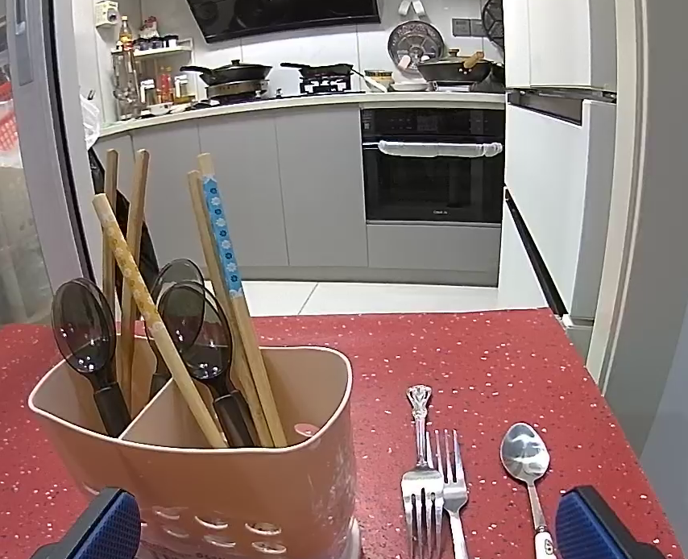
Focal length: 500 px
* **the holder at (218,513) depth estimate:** 19.0 cm
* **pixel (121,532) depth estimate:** 8.7 cm
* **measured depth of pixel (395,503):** 30.2 cm
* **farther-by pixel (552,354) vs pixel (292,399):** 21.5 cm
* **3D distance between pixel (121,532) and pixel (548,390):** 39.4 cm
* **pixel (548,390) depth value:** 40.4 cm
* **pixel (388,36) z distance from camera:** 215.1 cm
